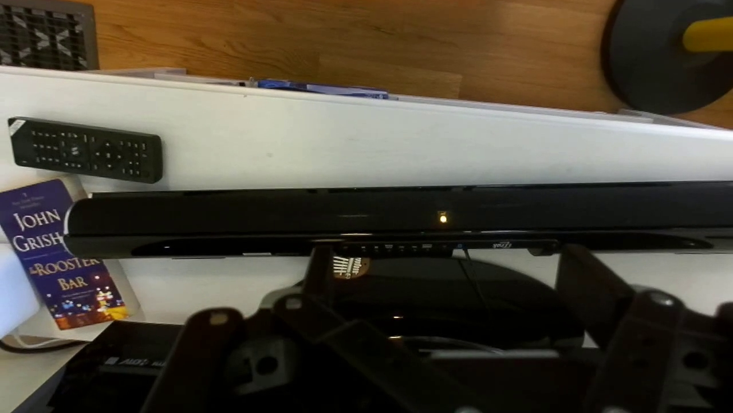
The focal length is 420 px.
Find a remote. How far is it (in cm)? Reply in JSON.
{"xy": [86, 150], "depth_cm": 47.7}
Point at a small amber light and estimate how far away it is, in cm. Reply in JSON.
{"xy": [444, 218], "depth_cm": 43.0}
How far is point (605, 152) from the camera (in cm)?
47.2
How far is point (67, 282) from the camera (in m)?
0.54
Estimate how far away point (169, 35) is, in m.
1.06
